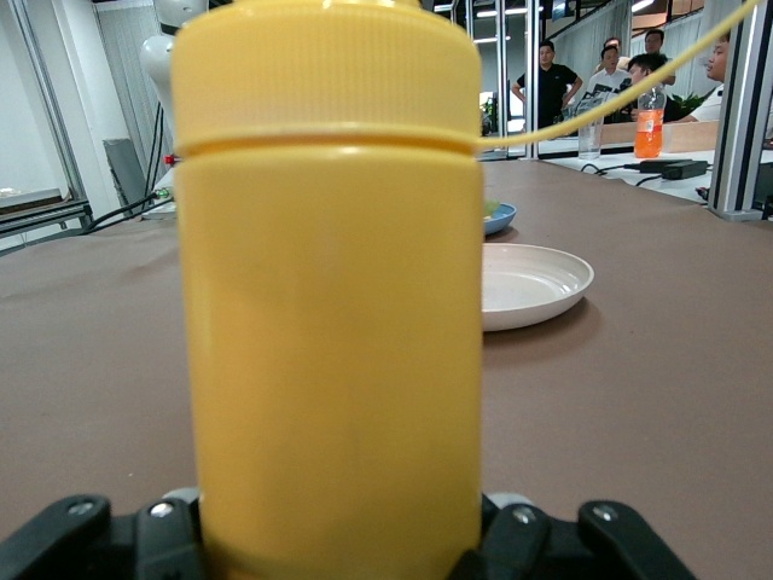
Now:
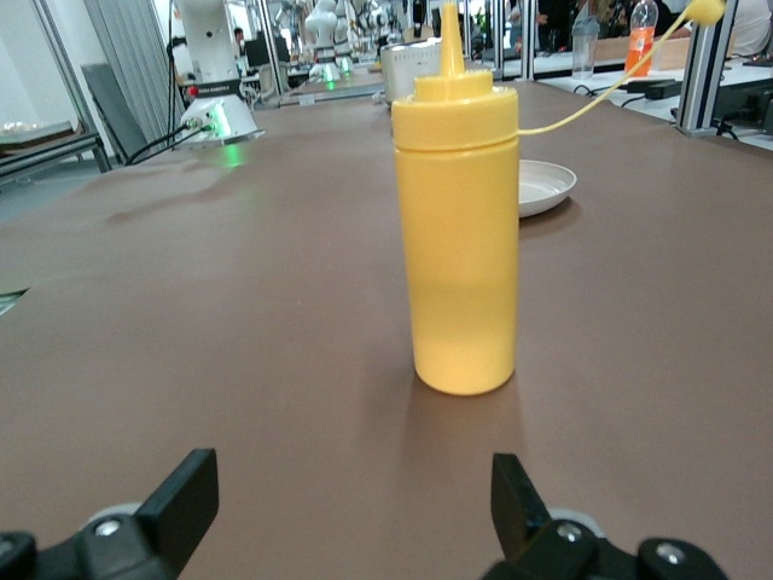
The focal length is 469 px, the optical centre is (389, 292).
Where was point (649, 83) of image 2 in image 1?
[664, 163]
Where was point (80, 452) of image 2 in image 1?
out of view
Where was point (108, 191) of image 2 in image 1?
[34, 264]
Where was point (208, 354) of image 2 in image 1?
out of view
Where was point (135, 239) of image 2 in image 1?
[2, 333]
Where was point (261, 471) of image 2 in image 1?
out of view
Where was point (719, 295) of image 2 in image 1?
out of view
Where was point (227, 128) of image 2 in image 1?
hidden
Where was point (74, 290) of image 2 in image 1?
out of view
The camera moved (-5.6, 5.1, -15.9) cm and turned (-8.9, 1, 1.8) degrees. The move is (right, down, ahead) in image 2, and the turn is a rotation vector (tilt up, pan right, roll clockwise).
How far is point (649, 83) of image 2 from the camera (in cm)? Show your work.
In image 1: (664, 163)
Lens distortion: small
With the camera's turn undone = (664, 163) rotated by (8.9, -1, -1.8) degrees = (663, 73)
Disparity in x = 663 - 649 = 14 px
Pixels from centre = 663 - 389 = 274 px
Depth = (focal length * move right - pixels from centre * move ahead) / disparity = (469 * (-5.6) - 274 * (-15.9)) / 14 = (-2626.4 - (-4356.6)) / 14 = 1730.2 / 14 = 123.6 cm
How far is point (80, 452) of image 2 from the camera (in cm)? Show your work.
In image 1: out of view, so can't triangulate
Depth by eye ~ 27.0 cm
